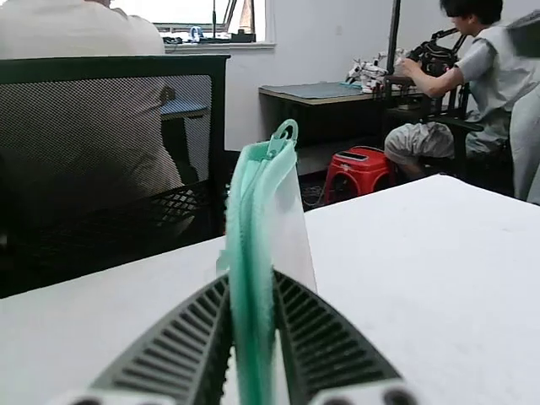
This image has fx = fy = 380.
Estimate how far from the lens the green zipper near (251, 279) is. In inches, please. No need to be exact.
=> 5
Estimate how far from the lens pixel (74, 305) is. In inches, please. No need to be exact.
=> 18
Estimate how far from the lens pixel (312, 32) is. In inches, please. No need to be exact.
=> 95
Estimate how far from the lens pixel (275, 281) is. In inches, please. No need to be exact.
=> 5
Estimate how far from the lens pixel (385, 320) is. In inches, please. No need to be exact.
=> 16
Estimate how far from the lens pixel (45, 179) is. In inches, please. No need to be exact.
=> 25
So is pixel (238, 64) further from the camera than 200 in, would you say? Write 1 for yes and 0 for no.
=> 0
what depth is pixel (382, 267) at
In inches, please. No need to be exact.
=> 19
